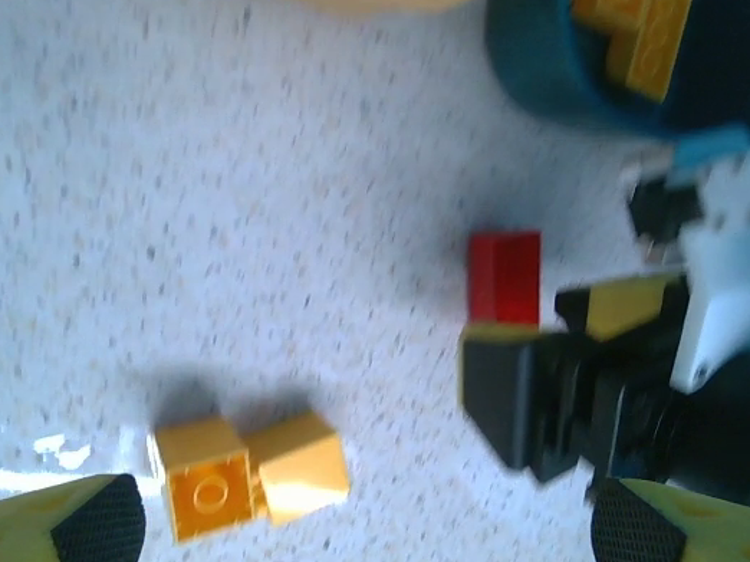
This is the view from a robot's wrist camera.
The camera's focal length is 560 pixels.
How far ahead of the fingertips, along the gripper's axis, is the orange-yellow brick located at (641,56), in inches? 10.1 inches
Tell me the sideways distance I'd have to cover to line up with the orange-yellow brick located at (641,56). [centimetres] right 14.5 centimetres
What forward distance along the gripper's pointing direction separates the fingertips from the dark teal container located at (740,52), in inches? 10.2 inches
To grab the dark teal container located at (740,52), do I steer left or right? right
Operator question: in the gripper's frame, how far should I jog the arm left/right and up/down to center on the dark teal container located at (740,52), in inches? right 7.8 inches; up 2.2 inches
